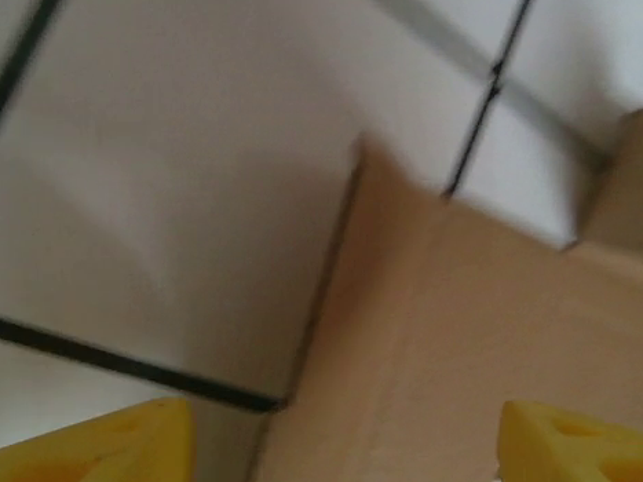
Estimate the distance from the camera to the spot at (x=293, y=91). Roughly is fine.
0.12 meters
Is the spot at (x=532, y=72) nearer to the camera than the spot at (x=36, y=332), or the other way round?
the spot at (x=36, y=332)
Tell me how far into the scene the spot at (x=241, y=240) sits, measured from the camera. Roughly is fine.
0.12 meters
